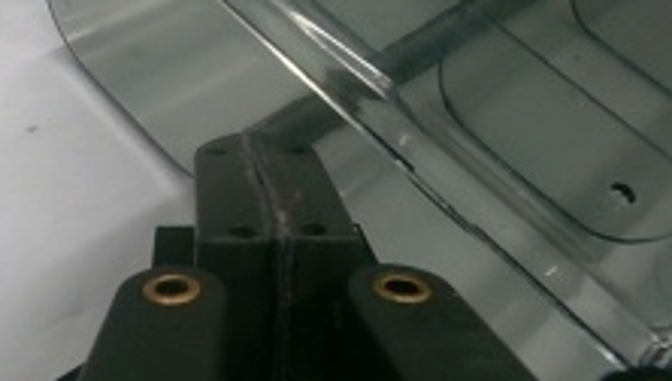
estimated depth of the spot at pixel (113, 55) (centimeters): 14
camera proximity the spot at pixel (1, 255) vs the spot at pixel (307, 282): spot at pixel (307, 282)
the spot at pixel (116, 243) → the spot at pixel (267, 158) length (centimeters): 4
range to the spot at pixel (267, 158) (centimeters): 10
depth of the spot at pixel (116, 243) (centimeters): 12
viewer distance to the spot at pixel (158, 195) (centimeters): 12
